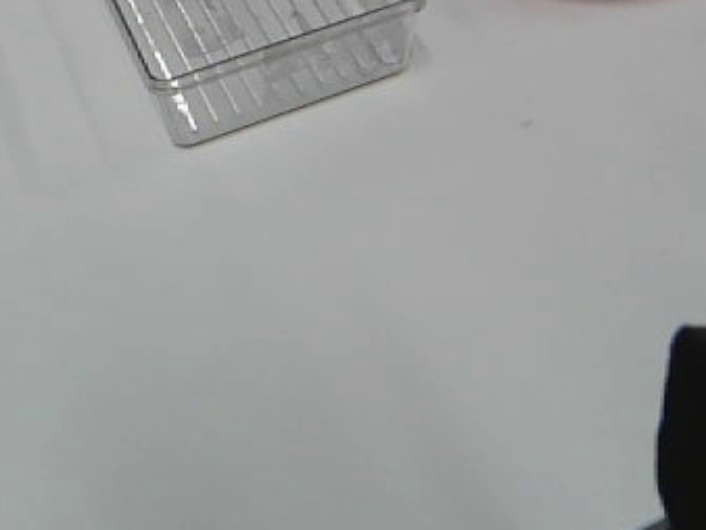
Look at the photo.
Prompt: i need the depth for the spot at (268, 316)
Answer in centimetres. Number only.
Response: 42.1

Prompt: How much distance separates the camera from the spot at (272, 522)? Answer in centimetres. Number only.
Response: 37.4

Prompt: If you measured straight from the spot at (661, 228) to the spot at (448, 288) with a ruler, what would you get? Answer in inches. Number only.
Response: 3.8

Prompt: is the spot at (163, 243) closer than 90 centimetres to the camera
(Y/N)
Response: Y

